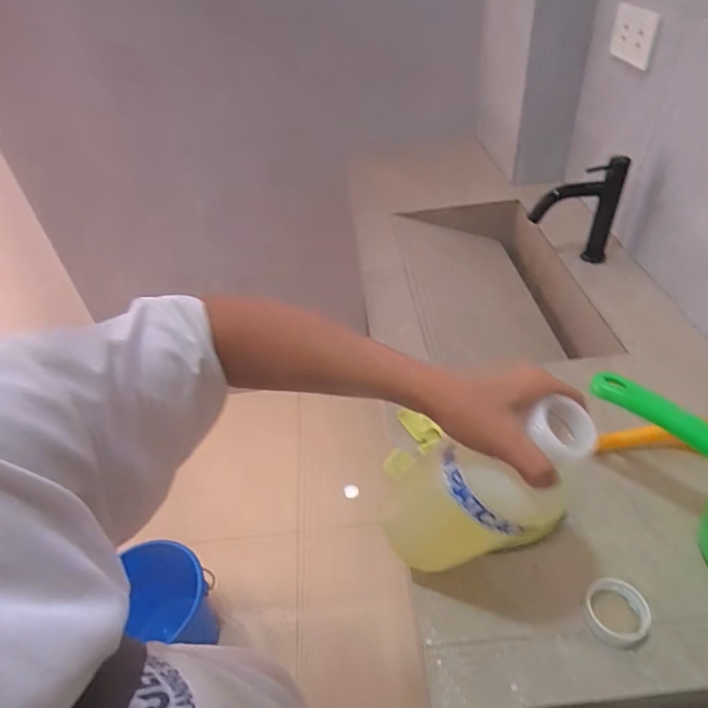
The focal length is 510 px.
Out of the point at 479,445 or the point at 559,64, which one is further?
the point at 559,64

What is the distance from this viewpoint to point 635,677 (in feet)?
1.359

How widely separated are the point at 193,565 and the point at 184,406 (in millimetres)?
991

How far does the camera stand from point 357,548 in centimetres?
143.2

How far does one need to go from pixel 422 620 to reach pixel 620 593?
0.572 ft

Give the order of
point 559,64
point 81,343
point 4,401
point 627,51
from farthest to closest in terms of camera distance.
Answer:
point 559,64 → point 627,51 → point 81,343 → point 4,401

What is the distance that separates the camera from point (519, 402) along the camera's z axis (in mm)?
334

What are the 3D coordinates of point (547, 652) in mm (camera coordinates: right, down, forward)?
(166, 255, 436)

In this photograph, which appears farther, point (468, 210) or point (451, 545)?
point (468, 210)

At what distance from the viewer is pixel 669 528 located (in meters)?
0.508

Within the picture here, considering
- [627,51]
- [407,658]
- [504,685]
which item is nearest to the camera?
[504,685]

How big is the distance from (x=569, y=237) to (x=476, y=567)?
1.996 feet

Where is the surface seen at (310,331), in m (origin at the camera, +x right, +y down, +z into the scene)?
(-0.032, -0.017, 0.378)

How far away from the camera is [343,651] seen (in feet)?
4.191

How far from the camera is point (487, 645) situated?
1.450ft

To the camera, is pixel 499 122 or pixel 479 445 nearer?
pixel 479 445

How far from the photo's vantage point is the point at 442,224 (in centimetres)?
109.3

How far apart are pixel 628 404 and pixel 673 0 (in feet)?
1.989

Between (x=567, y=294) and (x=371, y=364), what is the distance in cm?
65.6

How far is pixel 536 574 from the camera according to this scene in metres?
0.482

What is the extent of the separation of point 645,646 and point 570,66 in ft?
3.321

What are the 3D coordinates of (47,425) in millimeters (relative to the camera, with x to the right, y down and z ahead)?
(-141, 33, 233)

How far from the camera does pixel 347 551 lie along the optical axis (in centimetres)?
143.1
